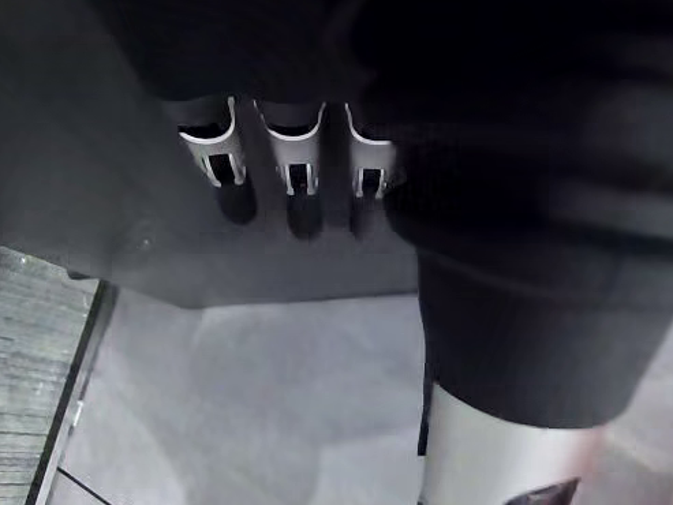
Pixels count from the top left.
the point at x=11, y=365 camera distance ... 55.0 cm
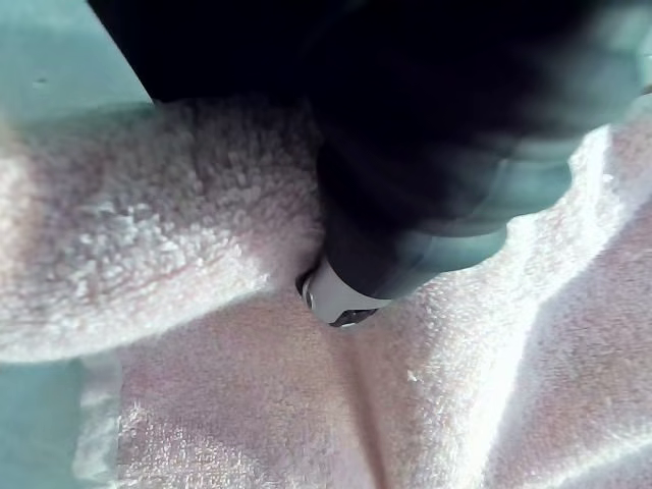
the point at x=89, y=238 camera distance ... 9.1 cm
